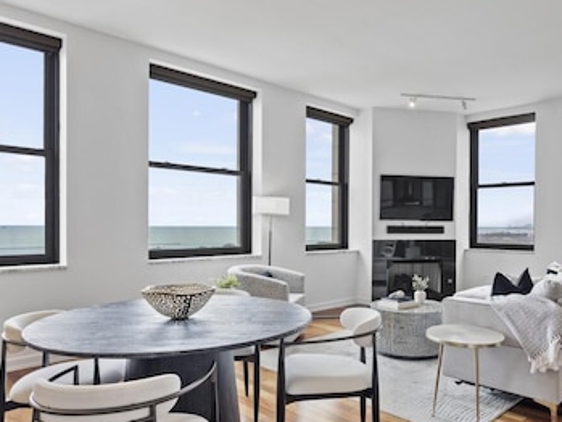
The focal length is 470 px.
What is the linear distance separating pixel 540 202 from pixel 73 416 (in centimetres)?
623

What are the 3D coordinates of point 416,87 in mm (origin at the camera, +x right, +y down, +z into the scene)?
(1686, -1511, 5767)

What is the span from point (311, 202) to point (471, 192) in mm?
2541

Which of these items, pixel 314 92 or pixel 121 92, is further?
pixel 314 92

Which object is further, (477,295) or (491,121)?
(491,121)

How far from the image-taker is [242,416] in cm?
294

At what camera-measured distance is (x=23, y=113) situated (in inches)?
172

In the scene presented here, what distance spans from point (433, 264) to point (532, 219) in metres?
1.51

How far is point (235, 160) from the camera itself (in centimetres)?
578

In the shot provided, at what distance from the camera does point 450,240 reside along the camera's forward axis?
262 inches

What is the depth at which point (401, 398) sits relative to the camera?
303 cm

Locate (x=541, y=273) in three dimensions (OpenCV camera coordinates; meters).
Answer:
(3.55, 0.84, 5.96)

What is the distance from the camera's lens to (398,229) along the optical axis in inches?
262

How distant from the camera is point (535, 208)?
19.9 ft

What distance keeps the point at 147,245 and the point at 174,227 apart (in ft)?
1.53

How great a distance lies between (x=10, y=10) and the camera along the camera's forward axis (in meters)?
4.16

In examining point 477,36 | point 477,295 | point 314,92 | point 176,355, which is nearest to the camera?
point 176,355

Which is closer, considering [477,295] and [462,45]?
[477,295]

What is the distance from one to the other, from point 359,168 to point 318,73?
184 cm

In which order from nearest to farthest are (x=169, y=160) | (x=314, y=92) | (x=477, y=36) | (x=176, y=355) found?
(x=176, y=355) < (x=477, y=36) < (x=169, y=160) < (x=314, y=92)

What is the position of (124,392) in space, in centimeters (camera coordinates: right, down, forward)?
(-43, 52, 139)

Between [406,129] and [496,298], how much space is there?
4254 mm

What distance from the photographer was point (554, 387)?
254 cm
